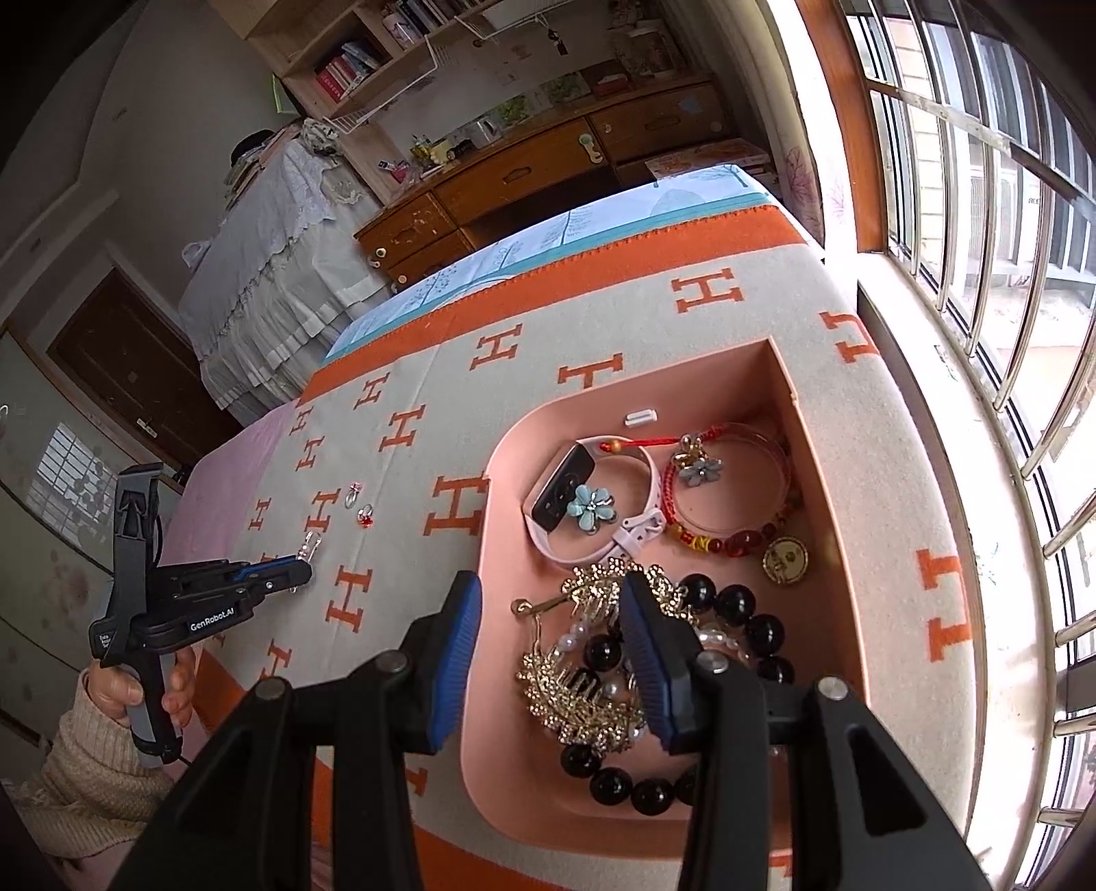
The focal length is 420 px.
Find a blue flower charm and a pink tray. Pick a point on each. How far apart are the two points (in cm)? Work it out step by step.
Blue flower charm: at (591, 506), depth ≈ 18.7 cm
Pink tray: at (519, 787), depth ≈ 12.6 cm
Gap across the image ≈ 10.8 cm
Depth gap = 18.7 - 12.6 = 6.1 cm
Distance = sqrt(gap across the image^2 + depth gap^2) = sqrt(10.8^2 + 6.1^2) = 12.4 cm
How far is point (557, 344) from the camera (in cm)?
29.6
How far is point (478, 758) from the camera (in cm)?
12.0
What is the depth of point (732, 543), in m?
0.149
